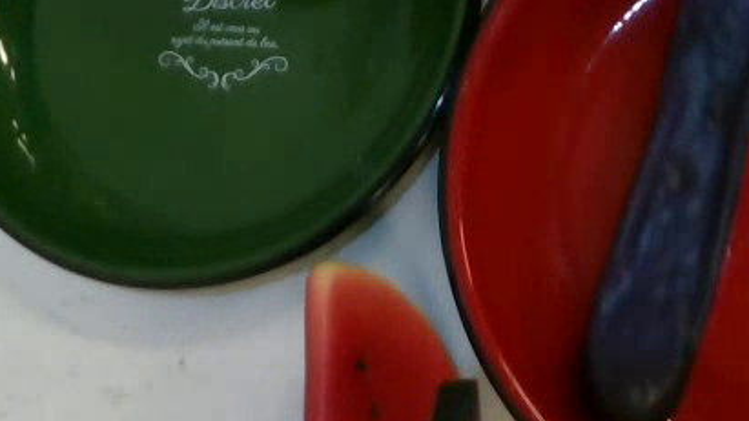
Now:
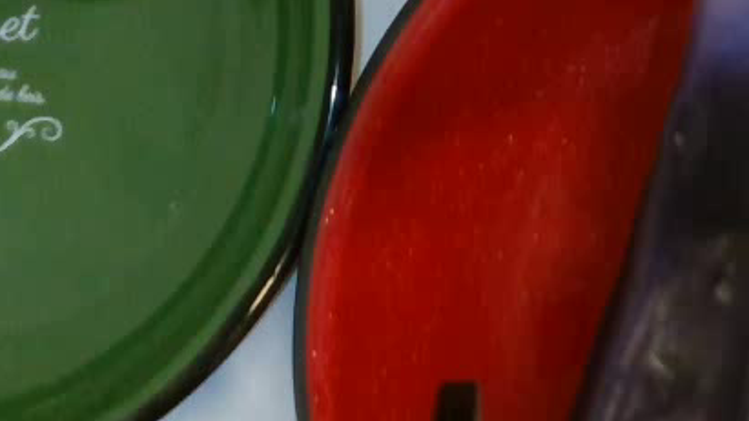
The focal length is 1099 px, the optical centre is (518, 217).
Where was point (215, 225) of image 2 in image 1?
[385, 119]
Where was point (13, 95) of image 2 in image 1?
[257, 43]
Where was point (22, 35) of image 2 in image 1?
[266, 5]
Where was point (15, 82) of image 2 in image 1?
[259, 35]
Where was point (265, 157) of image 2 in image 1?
[420, 72]
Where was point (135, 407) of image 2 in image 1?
[334, 215]
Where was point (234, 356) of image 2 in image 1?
[391, 208]
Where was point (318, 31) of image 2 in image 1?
out of view
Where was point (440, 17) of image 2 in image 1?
out of view
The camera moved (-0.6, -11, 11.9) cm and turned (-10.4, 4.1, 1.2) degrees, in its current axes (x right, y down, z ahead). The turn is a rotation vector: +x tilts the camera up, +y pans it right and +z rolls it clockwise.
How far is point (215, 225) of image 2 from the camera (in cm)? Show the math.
Same point in image 1: (385, 119)
Lens distortion: small
Without the rotation = (385, 119) rotated by (10.4, -4.1, -1.2) degrees = (294, -86)
Shift in y = -86 − 225 = -311 px
Pixels from centre = -86 − 217 = -303 px
Depth = (focal length × move down − pixels from centre × move ahead) ÷ shift = (1099 × (-11) − (-303) × 11.9) ÷ (-311) = (-12089 − (-3605.7)) ÷ (-311) = -8483.3 ÷ (-311) = 27.3 cm
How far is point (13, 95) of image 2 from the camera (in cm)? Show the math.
Same point in image 1: (257, 43)
Lens distortion: small
Without the rotation = (257, 43) rotated by (10.4, -4.1, -1.2) degrees = (152, -169)
Shift in y = -169 − 95 = -264 px
Pixels from centre = -169 − 217 = -386 px
Depth = (focal length × move down − pixels from centre × move ahead) ÷ shift = (1099 × (-11) − (-386) × 11.9) ÷ (-264) = (-12089 − (-4593.4)) ÷ (-264) = -7495.6 ÷ (-264) = 28.4 cm
